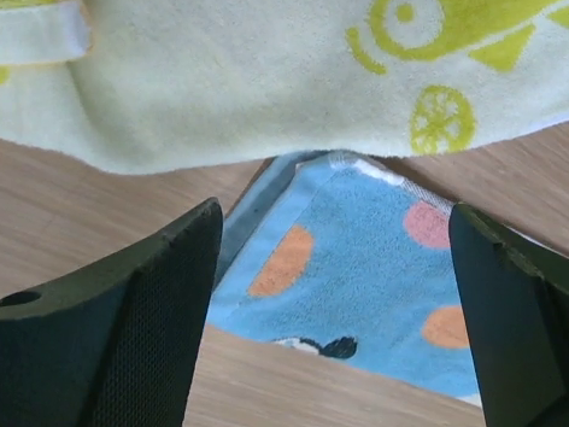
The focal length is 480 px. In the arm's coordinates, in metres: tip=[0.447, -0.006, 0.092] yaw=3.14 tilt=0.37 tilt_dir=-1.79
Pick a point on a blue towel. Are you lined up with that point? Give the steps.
Blue towel: at (334, 268)
Spot straight below the gripper: (330, 132)
Error right in the picture ~ 0.002 m
Error up in the picture ~ -0.088 m
Picture right, in the arm's axes = (cos(yaw), sin(yaw)) = (cos(3.14), sin(3.14)) = (-1.000, 0.002)
Picture up, in the arm's axes = (-sin(yaw), cos(yaw)) = (-0.002, -1.000)
Move = error right * picture right + error up * picture up = 0.002 * (-1.000, 0.002) + (-0.088) * (-0.002, -1.000) = (-0.002, 0.088) m
Target = tip + move = (0.447, -0.006) + (-0.002, 0.088) = (0.445, 0.082) m
Distance to move = sqrt((-0.002)**2 + 0.088**2) = 0.088 m
Lined up (within 0.02 m)? 0.088 >= 0.02, so no
